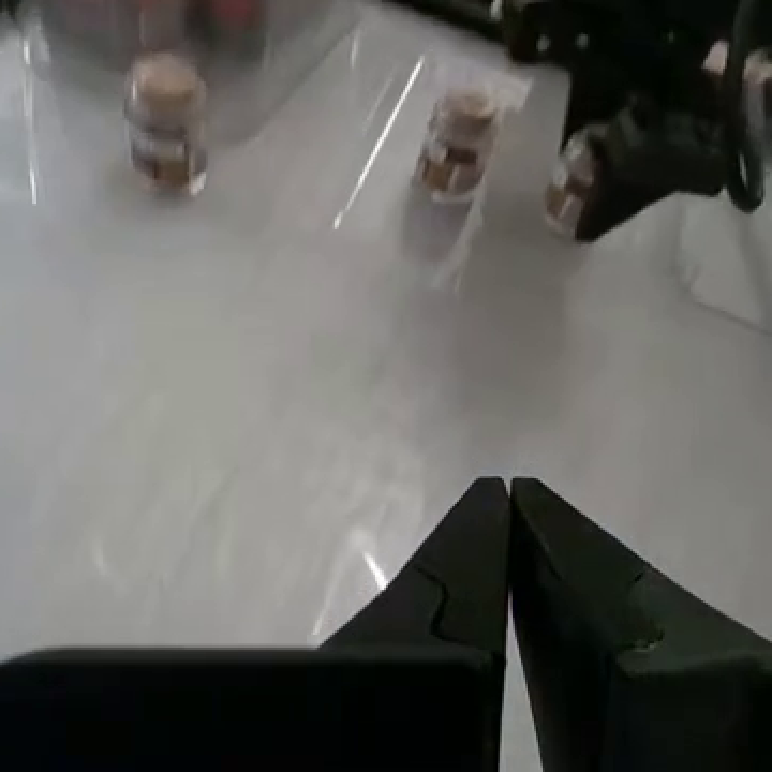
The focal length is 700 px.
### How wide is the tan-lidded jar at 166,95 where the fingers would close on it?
~3.6 centimeters

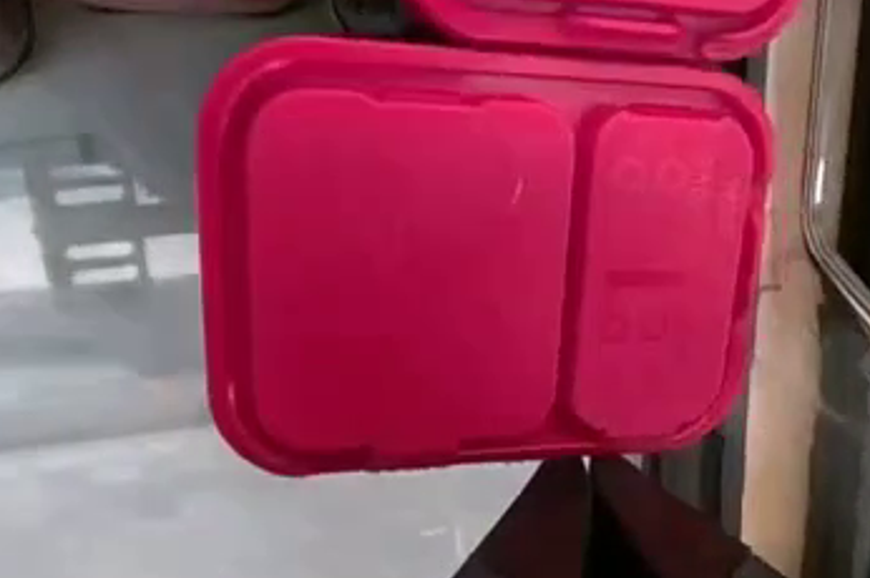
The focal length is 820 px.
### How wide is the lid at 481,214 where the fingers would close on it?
~4.5 centimeters

